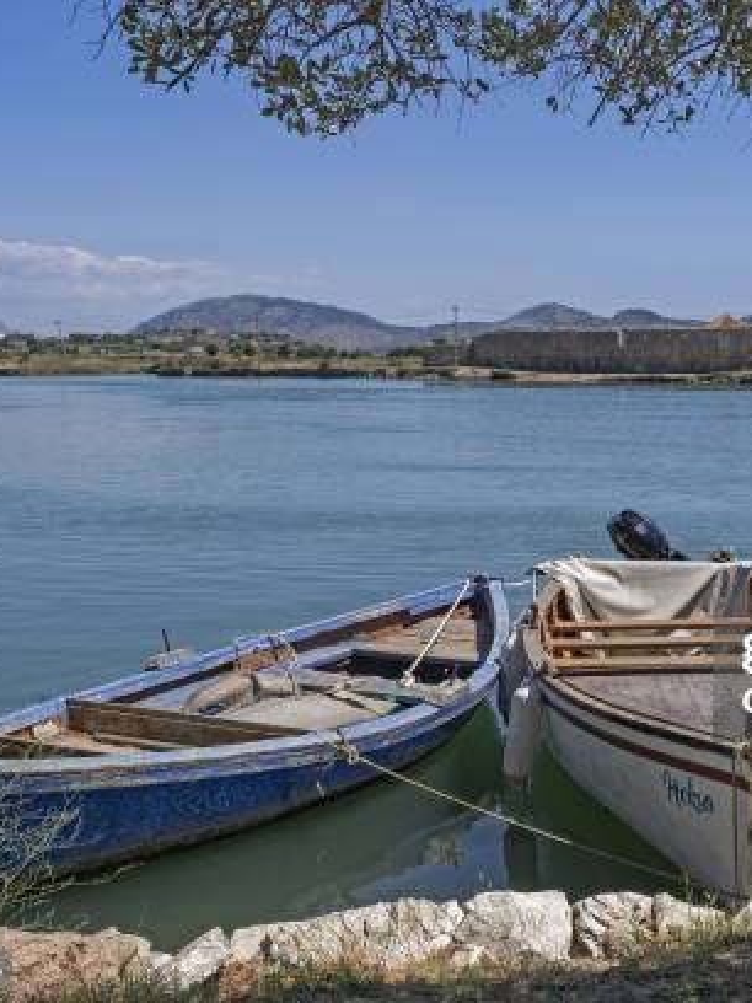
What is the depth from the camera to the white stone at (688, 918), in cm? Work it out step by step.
Edge pixels: (651, 914), (725, 917)
Real size across the line of sight ≈ 35.0 cm
Apparent size = √((725 - 651)² + (917 - 914)²) = 74 px
Focal length ≈ 1460 px
Distance from the camera = focal length · real size / apparent size = 1460 · 35.0 / 74 = 690.5 cm
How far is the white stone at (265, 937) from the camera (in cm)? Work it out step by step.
Edge pixels: (230, 939), (294, 926)
Real size across the line of sight ≈ 31.8 cm
Apparent size = √((294 - 230)² + (939 - 926)²) = 65 px
Distance from the camera = focal length · real size / apparent size = 1460 · 31.8 / 65 = 714.3 cm
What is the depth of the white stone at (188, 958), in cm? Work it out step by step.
Edge pixels: (160, 982), (229, 937)
Real size across the line of sight ≈ 37.5 cm
Apparent size = √((229 - 160)² + (982 - 937)²) = 82 px
Distance from the camera = focal length · real size / apparent size = 1460 · 37.5 / 82 = 667.7 cm
